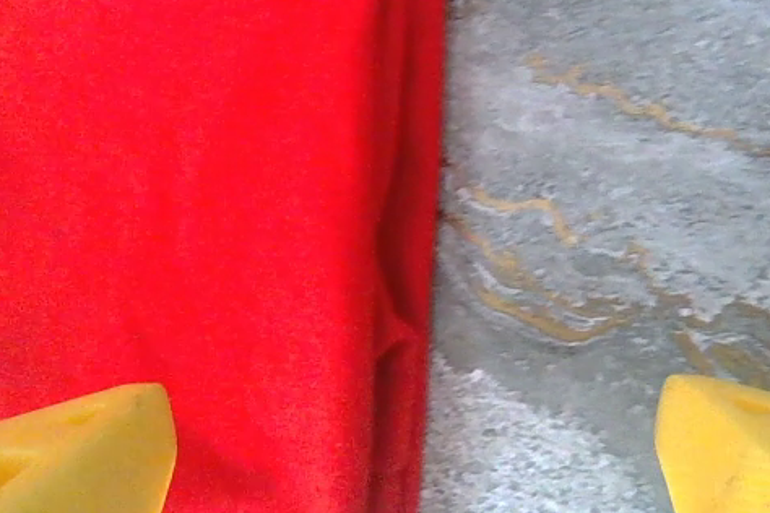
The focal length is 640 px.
Whether the red cloth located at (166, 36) is to the gripper's right.
A) Yes B) No
B)
Up or down, and how much, to bring the fingers in line with the red cloth in the wrist camera picture?
A) down by 0.033 m B) up by 0.033 m
B)
